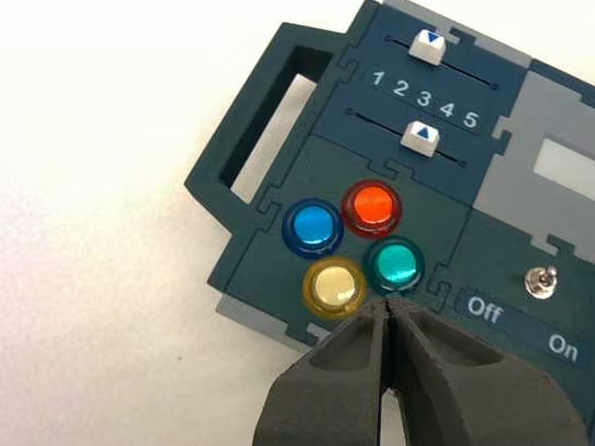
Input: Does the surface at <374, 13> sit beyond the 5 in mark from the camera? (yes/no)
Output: yes
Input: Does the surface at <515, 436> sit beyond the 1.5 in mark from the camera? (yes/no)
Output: yes
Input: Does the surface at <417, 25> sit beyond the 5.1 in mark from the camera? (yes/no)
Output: yes
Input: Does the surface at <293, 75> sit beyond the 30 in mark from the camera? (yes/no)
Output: no
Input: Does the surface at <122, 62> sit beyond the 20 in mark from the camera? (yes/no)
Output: no
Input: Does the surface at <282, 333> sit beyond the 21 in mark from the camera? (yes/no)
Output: no
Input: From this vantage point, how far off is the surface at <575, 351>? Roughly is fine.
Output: 9 in
